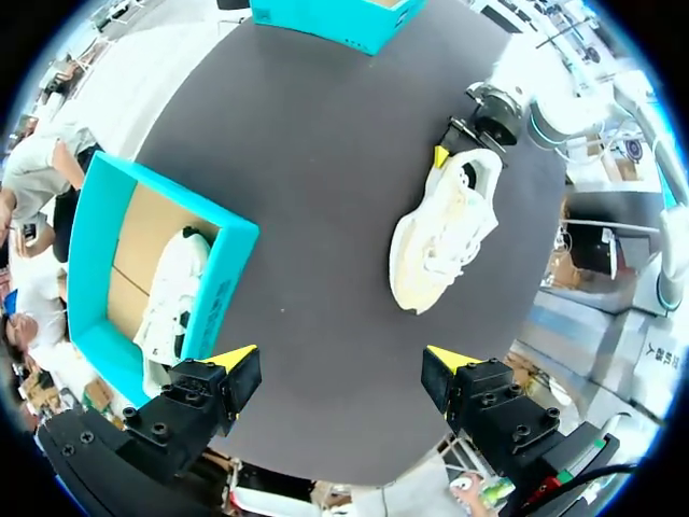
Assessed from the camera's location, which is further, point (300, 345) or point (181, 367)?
point (300, 345)

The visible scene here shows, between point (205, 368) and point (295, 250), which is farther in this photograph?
point (295, 250)

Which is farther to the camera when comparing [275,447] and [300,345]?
[275,447]

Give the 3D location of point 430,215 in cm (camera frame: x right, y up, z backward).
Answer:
(12.5, 6.8, -30.4)

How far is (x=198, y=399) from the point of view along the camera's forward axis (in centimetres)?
5.6

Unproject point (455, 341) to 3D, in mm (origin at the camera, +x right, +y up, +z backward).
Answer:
(238, -164, -417)

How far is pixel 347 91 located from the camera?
1.052 feet

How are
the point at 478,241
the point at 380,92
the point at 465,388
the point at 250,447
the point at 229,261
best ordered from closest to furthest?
the point at 465,388 < the point at 229,261 < the point at 478,241 < the point at 380,92 < the point at 250,447

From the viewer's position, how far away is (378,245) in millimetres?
366

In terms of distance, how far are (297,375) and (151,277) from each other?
1.096ft

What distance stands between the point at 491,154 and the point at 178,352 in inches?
21.51

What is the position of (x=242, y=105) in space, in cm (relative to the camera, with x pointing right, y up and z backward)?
(-17.5, 27.9, -30.0)

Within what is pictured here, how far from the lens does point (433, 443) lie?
469 mm

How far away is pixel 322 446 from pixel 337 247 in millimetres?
472

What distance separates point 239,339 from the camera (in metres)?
0.357

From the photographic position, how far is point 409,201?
362mm

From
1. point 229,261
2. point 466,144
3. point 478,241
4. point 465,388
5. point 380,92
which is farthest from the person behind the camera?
point 466,144

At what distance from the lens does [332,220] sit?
351mm

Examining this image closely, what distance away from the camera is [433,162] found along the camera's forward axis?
35.8cm

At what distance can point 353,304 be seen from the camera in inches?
14.73

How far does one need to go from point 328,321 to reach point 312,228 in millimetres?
154

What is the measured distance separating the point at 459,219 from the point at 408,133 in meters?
0.191

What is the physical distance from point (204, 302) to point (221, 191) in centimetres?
19.5
